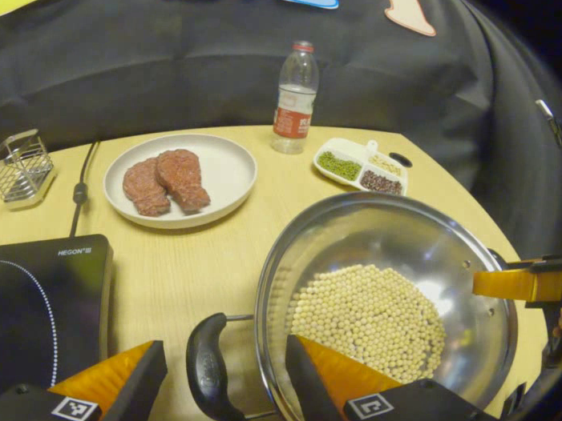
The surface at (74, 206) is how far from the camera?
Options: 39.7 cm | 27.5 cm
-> 27.5 cm
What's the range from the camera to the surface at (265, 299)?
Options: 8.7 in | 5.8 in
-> 5.8 in
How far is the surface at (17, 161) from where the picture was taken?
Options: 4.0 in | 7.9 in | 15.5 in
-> 7.9 in
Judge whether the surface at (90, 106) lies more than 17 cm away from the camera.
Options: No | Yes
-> Yes
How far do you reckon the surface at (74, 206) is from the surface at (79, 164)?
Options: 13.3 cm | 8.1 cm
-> 13.3 cm
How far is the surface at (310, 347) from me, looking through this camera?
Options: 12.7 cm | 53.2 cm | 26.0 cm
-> 12.7 cm
